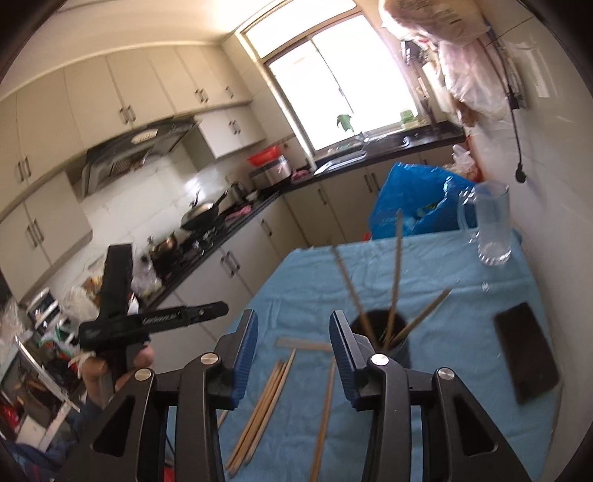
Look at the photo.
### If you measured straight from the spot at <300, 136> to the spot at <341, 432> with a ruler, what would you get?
Around 2.222 meters.

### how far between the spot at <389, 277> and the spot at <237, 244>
Around 1.093 meters.

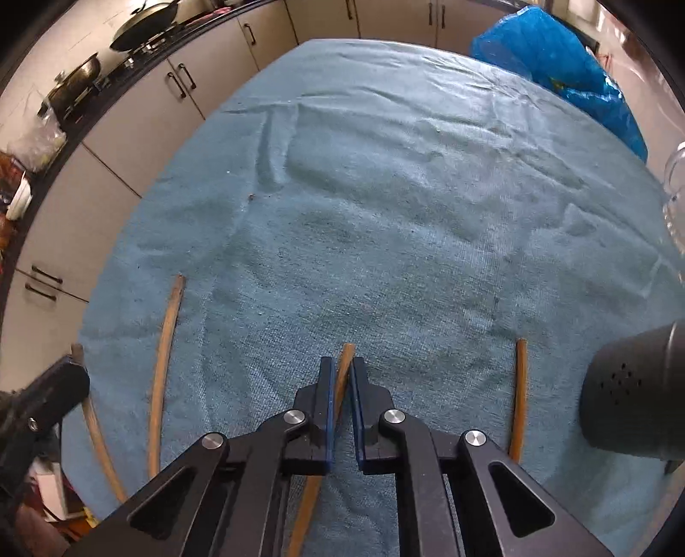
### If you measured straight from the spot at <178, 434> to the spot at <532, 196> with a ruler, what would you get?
Around 0.288 meters.

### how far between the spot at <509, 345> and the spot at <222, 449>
Around 0.140 meters.

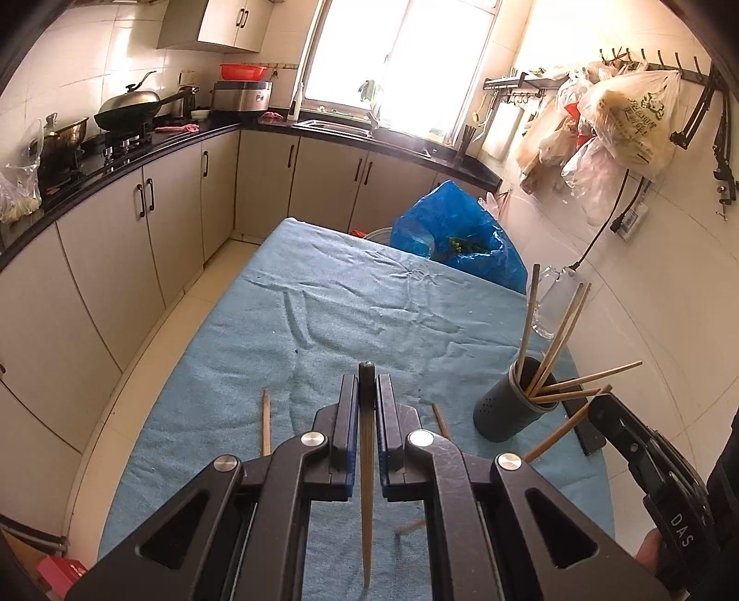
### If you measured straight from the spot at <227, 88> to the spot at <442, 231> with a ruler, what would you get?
Around 1.346 meters.

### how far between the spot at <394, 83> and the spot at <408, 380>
Around 1.987 meters.

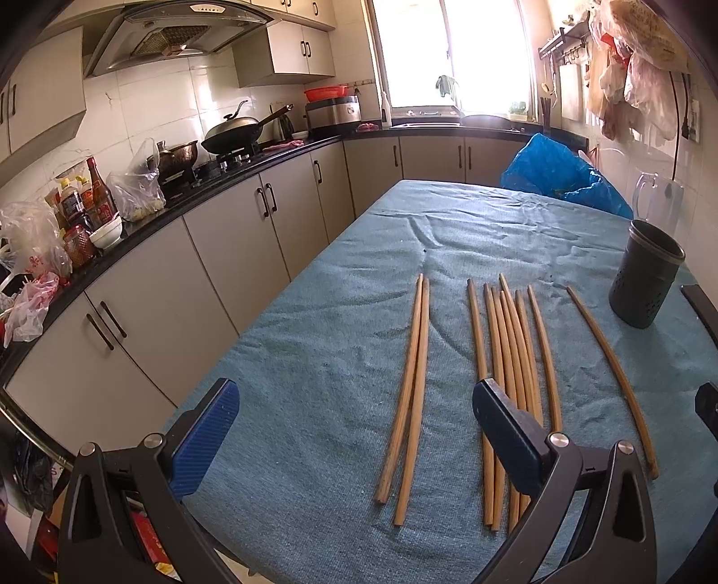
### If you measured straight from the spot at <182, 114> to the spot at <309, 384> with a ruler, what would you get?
Around 1.511 meters.

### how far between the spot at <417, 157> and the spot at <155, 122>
Around 1.401 meters.

